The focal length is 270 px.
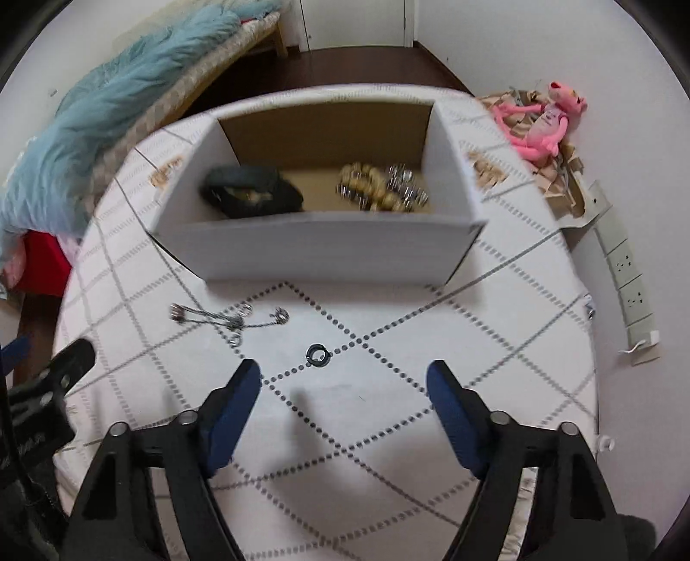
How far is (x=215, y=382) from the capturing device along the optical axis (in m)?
0.156

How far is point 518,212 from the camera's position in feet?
0.622

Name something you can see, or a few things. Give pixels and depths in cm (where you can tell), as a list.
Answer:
- thin silver chain (228, 319)
- pink plush toy (543, 125)
- white cardboard box (320, 246): 13.4 cm
- white tablecloth (387, 431): 13.8 cm
- small dark ring (318, 354)

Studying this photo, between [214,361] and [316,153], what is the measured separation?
18.3cm

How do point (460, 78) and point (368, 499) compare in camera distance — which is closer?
point (368, 499)

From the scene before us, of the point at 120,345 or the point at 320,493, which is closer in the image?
the point at 320,493

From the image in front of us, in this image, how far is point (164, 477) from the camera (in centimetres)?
12.8

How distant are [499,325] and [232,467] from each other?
0.652 ft

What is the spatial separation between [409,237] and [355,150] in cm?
12.5

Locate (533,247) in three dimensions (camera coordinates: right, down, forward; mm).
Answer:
(156, -37, 175)

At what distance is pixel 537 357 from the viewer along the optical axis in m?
0.144

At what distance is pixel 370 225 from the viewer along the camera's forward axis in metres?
0.114

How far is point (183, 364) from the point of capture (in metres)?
0.162

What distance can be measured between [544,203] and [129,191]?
49.2 cm

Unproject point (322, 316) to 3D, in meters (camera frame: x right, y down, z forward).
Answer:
(-0.013, 0.015, 0.169)

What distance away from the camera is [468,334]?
15.6cm

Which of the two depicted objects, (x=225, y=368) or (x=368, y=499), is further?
(x=225, y=368)

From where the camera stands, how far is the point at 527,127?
1.772 ft
